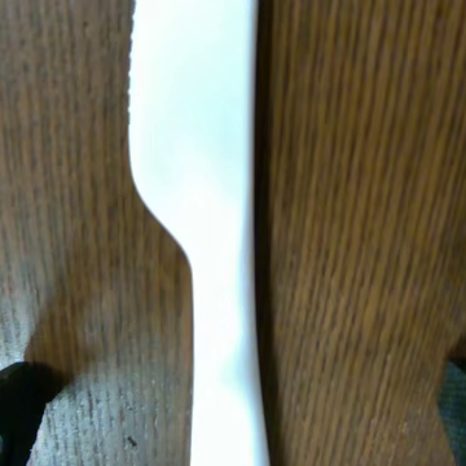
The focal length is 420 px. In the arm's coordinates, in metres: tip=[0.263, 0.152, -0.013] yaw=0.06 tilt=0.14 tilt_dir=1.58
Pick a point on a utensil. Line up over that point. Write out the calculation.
Utensil: at (192, 56)
Going straight down, the gripper lands at: (239, 380)
Gap right in the picture ≈ -0.010 m
Gap up in the picture ≈ 0.069 m
Picture right, in the arm's axes = (cos(yaw), sin(yaw)) = (cos(0.06), sin(0.06)) = (0.998, 0.060)
Picture up, in the arm's axes = (-sin(yaw), cos(yaw)) = (-0.060, 0.998)
Move = gap right × picture right + gap up × picture up = -0.010 × (0.998, 0.060) + 0.069 × (-0.060, 0.998) = (-0.014, 0.068) m
Goal = tip + move = (0.263, 0.152) + (-0.014, 0.068) = (0.249, 0.220) m
Length of the move = √((-0.014)² + 0.068²) = 0.069 m
Already lined up (within 0.02 m)? 0.069 ≥ 0.02, so no
